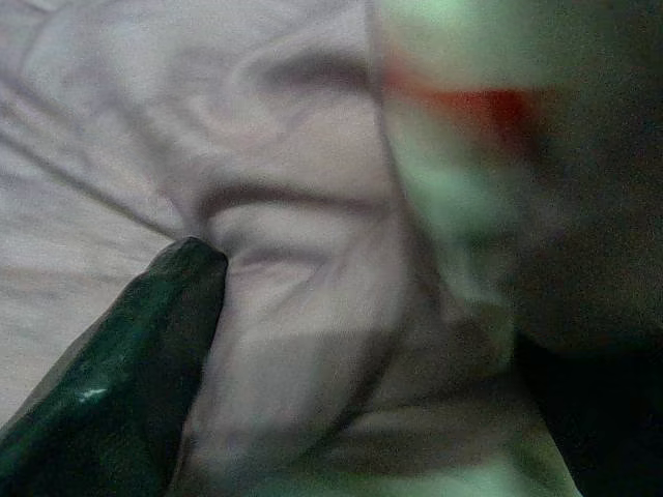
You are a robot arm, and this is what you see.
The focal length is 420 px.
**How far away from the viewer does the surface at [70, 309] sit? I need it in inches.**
Approx. 3.8 in

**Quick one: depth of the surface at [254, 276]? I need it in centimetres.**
Approx. 8.7 cm

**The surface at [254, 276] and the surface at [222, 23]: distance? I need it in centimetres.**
Approx. 6.0 cm

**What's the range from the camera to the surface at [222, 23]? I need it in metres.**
Approx. 0.097 m

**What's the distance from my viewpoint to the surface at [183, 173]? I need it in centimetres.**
Approx. 9.5 cm

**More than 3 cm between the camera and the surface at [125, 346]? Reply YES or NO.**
YES

